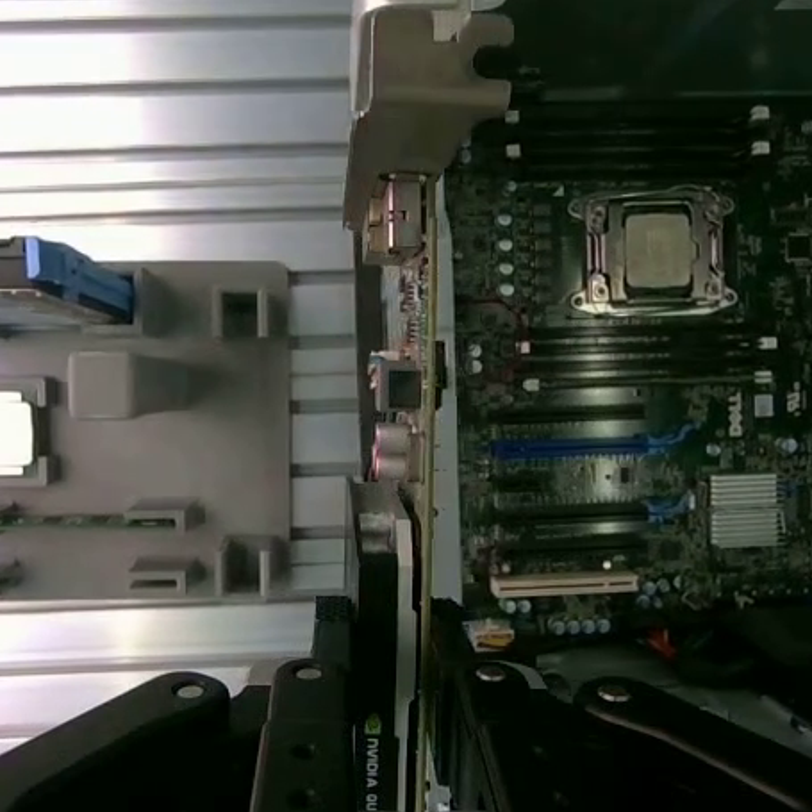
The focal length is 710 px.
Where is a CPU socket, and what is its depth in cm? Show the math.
Position in the image: (652, 240)
Edges: (588, 254), (721, 249)
Apparent size = sqrt((721 - 588)^2 + (254 - 249)^2) = 133 px
Real size: about 8.2 cm
Depth = focal length * real size / apparent size = 710 * 8.2 / 133 = 43.8 cm
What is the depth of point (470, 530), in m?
0.428
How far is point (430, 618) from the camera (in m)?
0.136
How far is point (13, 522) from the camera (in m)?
0.415
